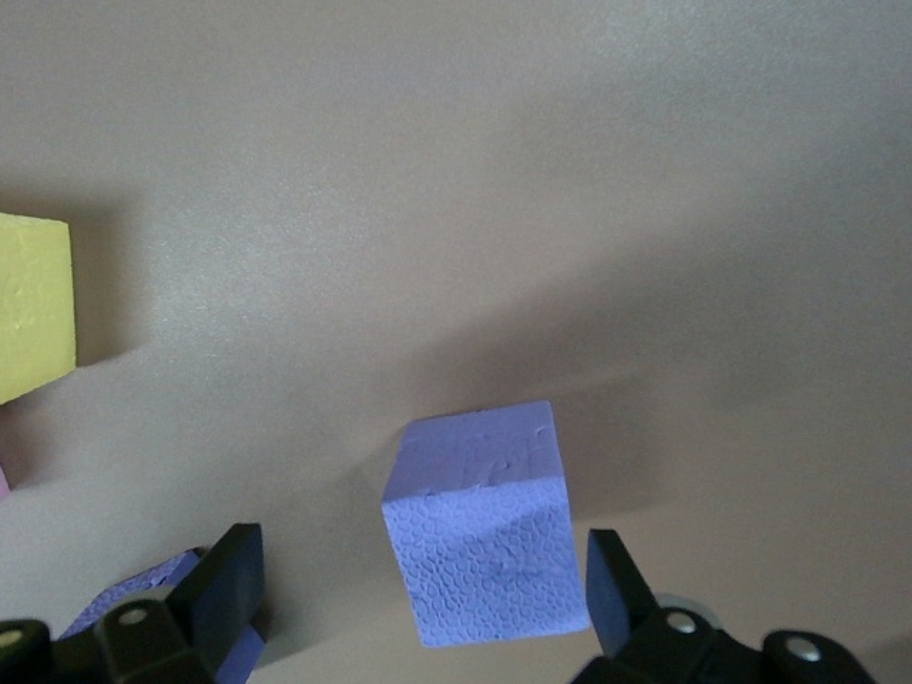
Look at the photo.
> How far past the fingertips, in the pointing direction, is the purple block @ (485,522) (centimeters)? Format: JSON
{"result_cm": 0.9}
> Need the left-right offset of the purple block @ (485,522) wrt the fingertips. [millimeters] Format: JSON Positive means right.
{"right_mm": 18}
